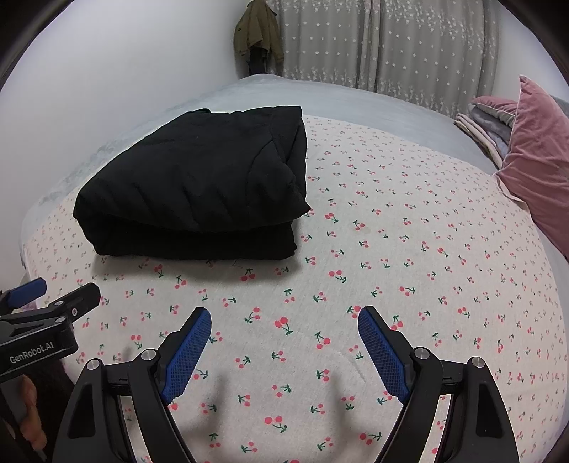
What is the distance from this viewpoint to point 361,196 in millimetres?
318

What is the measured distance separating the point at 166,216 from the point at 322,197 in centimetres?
21.6

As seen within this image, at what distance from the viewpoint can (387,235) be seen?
0.264 metres

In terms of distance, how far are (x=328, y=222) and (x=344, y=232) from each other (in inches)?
0.96

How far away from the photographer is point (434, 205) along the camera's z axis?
1.011 feet

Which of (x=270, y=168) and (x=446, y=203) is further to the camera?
(x=446, y=203)

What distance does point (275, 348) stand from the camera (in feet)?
0.581

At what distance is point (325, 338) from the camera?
183 mm

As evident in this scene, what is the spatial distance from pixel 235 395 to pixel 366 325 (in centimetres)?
12.4

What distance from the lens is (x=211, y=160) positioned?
204mm

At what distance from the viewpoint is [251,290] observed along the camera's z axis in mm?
217

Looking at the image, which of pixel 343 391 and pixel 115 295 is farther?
pixel 115 295

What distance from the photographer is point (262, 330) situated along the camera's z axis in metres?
0.189

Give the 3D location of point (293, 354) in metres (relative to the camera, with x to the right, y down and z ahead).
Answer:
(0.007, 0.090, 0.173)

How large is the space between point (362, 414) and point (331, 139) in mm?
527

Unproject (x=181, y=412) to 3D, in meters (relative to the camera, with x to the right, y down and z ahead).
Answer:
(-0.089, 0.139, 0.133)

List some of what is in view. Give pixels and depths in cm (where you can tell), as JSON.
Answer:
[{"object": "garment", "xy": [199, 185], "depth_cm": 18.3}, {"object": "pink velvet pillow", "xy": [533, 160]}, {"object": "olive jacket", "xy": [257, 32]}]
